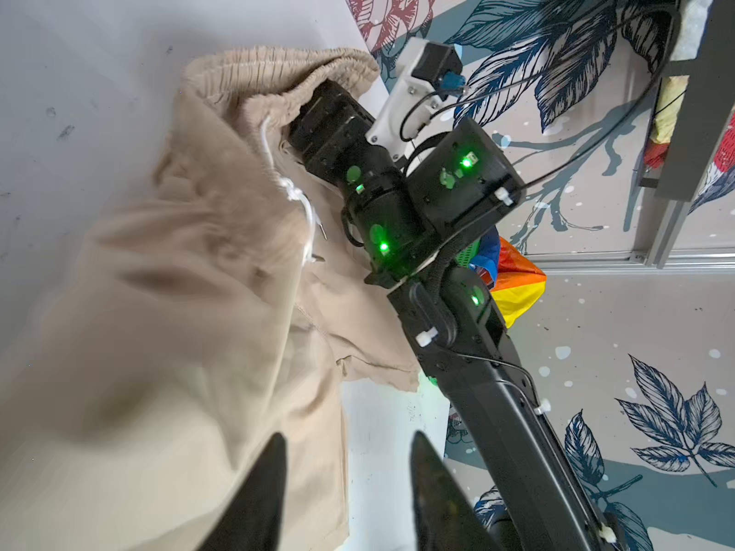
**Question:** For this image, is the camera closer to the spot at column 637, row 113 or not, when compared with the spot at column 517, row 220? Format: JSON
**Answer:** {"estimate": true}

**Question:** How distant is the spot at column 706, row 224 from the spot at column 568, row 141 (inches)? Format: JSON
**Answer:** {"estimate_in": 14.0}

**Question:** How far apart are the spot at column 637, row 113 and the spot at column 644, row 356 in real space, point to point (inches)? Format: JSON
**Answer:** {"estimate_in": 18.9}

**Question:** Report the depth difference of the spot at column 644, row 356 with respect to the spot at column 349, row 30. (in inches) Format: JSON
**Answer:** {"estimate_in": 12.0}

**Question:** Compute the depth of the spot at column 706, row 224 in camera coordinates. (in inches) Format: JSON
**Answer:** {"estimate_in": 26.5}

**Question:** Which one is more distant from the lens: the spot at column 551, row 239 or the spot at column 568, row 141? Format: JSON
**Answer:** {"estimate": "spot at column 551, row 239"}

